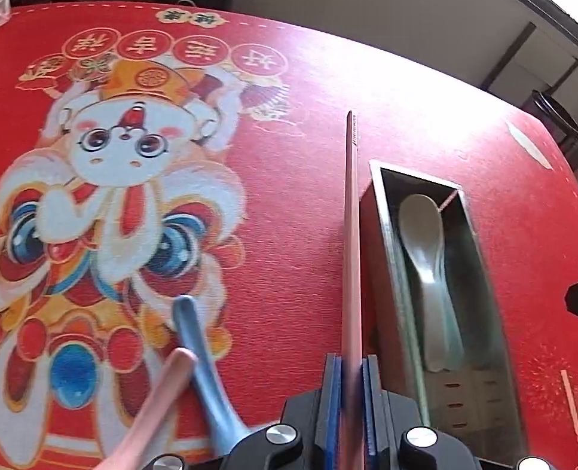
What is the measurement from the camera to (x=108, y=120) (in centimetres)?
29.8

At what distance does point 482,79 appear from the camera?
1.316 meters

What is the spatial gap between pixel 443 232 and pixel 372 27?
1135mm

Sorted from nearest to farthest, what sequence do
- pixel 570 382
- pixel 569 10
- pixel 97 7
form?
pixel 570 382, pixel 97 7, pixel 569 10

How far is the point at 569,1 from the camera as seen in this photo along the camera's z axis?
1.044m

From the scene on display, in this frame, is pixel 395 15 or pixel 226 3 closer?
pixel 226 3

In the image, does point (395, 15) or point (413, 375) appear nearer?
point (413, 375)

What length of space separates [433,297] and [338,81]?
1.003ft

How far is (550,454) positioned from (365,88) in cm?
46.1

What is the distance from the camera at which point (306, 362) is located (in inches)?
8.83

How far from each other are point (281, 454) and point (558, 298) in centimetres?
40.6

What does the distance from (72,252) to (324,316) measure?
0.183 m

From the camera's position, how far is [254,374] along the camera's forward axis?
21.2 centimetres

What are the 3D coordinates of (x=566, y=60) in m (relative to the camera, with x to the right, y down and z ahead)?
(1.169, -0.822, 1.148)

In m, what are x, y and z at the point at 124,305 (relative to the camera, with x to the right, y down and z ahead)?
(-0.106, 0.041, 0.214)

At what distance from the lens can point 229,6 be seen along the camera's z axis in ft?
3.120

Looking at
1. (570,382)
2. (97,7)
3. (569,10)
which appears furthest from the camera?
(569,10)

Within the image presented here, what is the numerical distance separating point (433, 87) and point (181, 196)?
1.463ft

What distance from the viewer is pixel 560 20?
1.106 m

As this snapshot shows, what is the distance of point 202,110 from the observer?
0.335m

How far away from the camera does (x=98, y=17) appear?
0.401 m

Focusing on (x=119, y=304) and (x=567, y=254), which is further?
(x=567, y=254)

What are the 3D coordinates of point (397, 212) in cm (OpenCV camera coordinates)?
(9.7, -2.1, 32.0)
